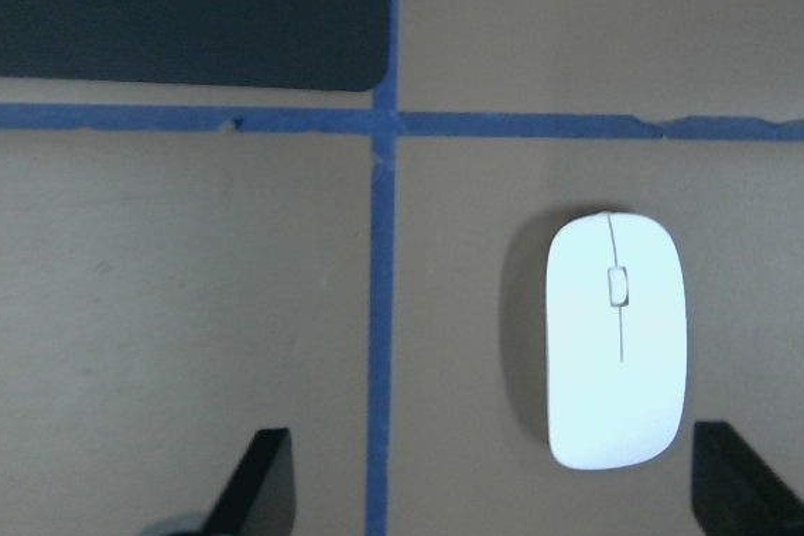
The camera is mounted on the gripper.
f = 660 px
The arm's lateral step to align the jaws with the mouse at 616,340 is 5.9 centimetres to the right.
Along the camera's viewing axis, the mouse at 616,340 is 26.2 centimetres out.
